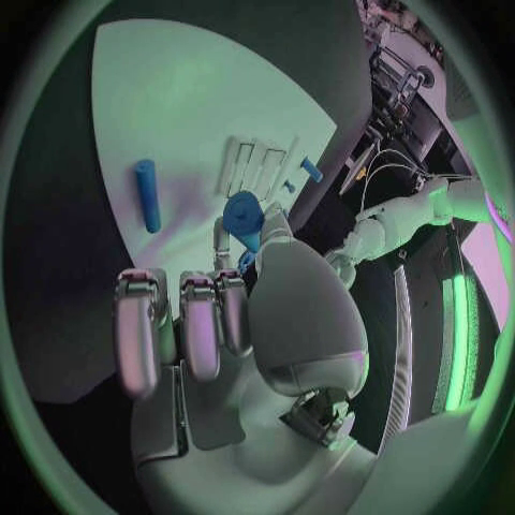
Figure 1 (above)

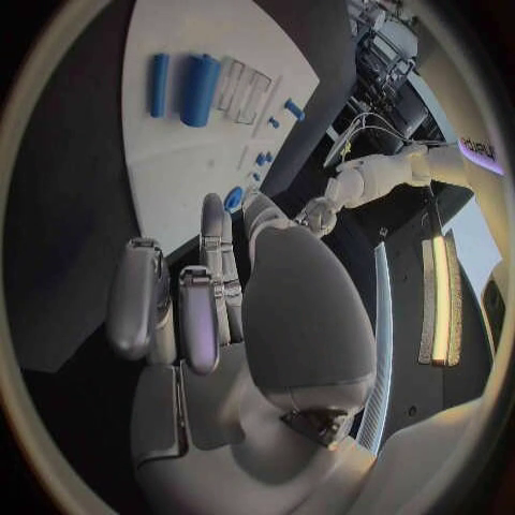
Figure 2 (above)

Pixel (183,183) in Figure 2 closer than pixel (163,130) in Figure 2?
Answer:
no
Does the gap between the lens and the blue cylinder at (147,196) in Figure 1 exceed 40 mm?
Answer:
yes
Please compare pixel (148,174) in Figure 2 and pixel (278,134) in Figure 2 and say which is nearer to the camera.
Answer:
Pixel (148,174) in Figure 2, it seems.
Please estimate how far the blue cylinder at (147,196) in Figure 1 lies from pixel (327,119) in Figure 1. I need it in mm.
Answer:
roughly 303 mm
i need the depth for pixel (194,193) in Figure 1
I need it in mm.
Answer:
Pixel (194,193) in Figure 1 sits about 134 mm away.
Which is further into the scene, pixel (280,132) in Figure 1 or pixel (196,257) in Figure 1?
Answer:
Pixel (196,257) in Figure 1 is the more distant one.
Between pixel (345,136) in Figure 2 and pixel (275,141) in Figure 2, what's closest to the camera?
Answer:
The nearer one is pixel (275,141) in Figure 2.
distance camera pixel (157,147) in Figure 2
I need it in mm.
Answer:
Pixel (157,147) in Figure 2 sits about 128 mm away.
